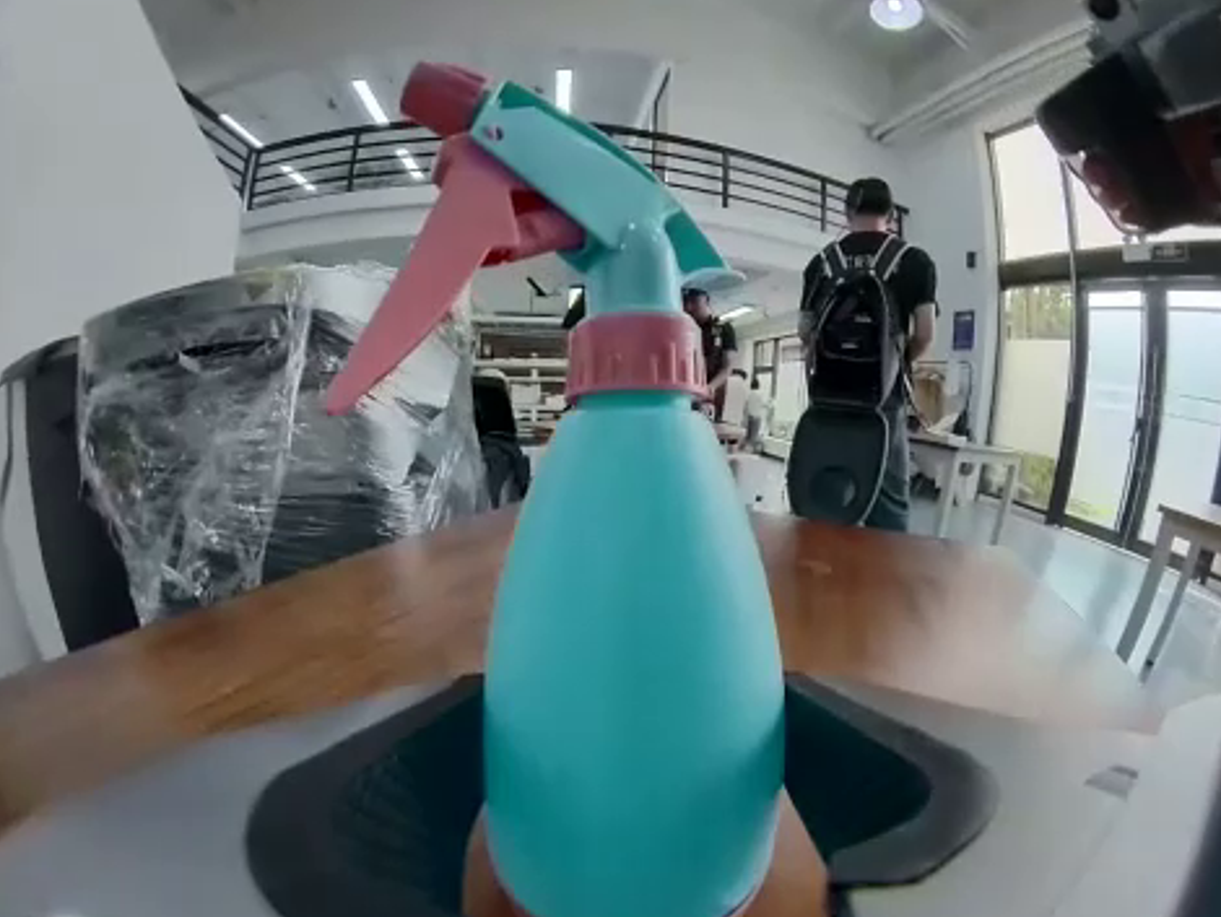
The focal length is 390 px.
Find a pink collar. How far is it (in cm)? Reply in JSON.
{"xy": [635, 357], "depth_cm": 7.0}
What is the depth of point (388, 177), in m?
2.822
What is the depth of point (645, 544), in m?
0.063
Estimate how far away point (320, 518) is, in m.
0.389
